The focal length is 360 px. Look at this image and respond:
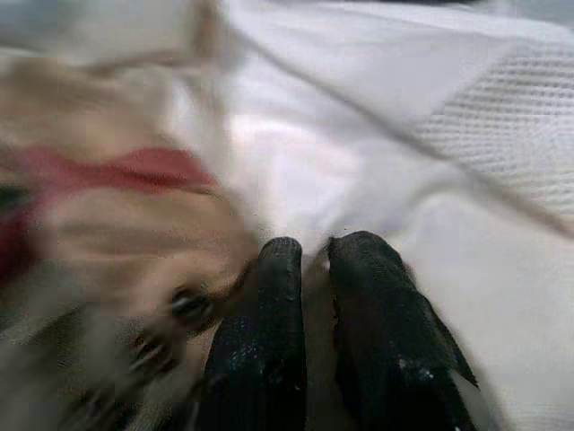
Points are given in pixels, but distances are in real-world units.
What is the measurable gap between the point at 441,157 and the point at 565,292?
44 mm

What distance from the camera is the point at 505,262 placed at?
9.3 centimetres

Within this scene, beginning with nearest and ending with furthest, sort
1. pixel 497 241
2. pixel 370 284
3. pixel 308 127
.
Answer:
pixel 370 284 < pixel 497 241 < pixel 308 127

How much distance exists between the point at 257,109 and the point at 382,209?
0.198 feet

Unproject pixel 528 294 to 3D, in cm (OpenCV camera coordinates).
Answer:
(6.0, 2.0, 8.8)

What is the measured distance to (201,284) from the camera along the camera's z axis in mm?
83

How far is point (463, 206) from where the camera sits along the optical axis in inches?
3.93

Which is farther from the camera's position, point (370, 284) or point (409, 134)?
point (409, 134)

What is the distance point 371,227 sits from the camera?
0.344 ft

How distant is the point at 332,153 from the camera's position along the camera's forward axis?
0.394 ft

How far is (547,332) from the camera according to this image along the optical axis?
0.08 m

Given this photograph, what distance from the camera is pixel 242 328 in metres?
0.06

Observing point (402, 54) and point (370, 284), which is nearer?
point (370, 284)

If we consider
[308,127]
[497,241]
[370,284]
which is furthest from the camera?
[308,127]

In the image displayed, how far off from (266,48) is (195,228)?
8.6cm

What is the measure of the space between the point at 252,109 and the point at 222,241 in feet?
0.20

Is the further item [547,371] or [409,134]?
[409,134]

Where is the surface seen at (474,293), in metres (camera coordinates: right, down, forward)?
(0.048, 0.020, 0.092)

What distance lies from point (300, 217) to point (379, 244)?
0.101ft

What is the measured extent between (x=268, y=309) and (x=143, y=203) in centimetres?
4.5

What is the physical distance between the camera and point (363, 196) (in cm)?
11.0

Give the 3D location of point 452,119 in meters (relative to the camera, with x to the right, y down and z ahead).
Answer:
(0.044, -0.025, 0.095)

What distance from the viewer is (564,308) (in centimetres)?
8.3
